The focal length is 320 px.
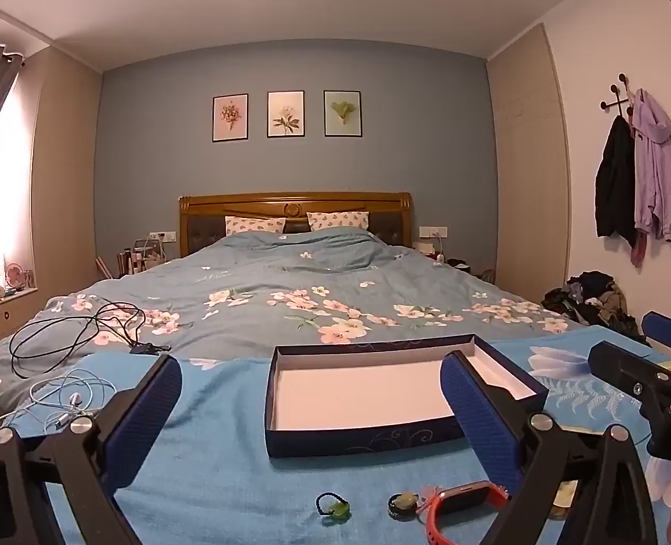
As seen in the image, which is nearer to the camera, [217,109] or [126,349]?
[126,349]

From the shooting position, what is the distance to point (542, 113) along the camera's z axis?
5.824ft

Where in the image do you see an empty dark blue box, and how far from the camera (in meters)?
(362, 437), 0.255 meters

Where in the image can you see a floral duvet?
(306, 287)

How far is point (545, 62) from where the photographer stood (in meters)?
1.56

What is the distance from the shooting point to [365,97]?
2331 mm

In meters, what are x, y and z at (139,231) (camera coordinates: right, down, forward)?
(-1.653, -0.345, 2.365)

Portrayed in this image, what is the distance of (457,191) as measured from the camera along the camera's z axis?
2.53 meters

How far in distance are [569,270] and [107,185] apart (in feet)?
12.07

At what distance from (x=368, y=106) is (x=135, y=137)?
2000mm

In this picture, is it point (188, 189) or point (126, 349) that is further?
point (188, 189)

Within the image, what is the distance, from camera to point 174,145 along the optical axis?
226.7cm

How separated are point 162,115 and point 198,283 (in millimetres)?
1966

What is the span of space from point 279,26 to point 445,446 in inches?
108.06

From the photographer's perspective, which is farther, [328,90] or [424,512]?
[328,90]

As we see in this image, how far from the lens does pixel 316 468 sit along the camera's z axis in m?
0.24

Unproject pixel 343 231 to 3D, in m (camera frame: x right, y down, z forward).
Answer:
(0.052, -0.272, 2.156)

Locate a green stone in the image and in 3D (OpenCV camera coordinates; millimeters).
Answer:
(333, 507), at (2, 170, 188)

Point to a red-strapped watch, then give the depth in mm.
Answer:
(456, 507), 179 mm

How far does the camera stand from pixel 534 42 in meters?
1.59

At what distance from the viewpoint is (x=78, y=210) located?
2.06 m
